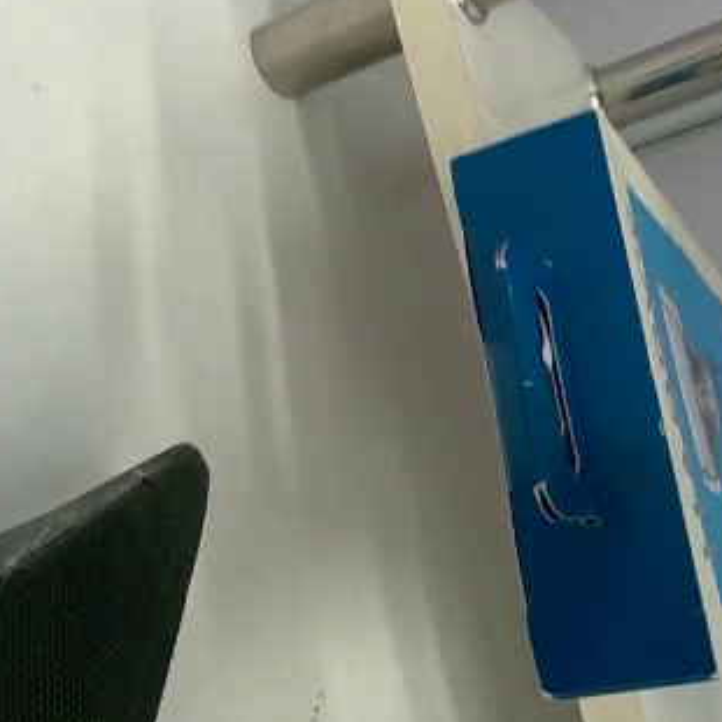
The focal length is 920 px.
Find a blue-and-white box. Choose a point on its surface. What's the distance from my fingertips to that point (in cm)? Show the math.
Where the fingertips would meet: pixel (462, 460), depth ≈ 14.9 cm
Blue-and-white box: pixel (616, 341), depth ≈ 17.6 cm
Forward = object depth − fingertip depth = 17.6 − 14.9 = 2.7 cm
Right of the fingertips ≈ 2.9 cm
Down from the fingertips ≈ -1.9 cm
Distance = √(forward² + right² + down²) = √(2.7² + 2.9² + (-1.9)²) = 4.4 cm
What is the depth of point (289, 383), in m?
0.241
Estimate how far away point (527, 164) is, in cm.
19.0
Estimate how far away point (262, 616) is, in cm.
20.5
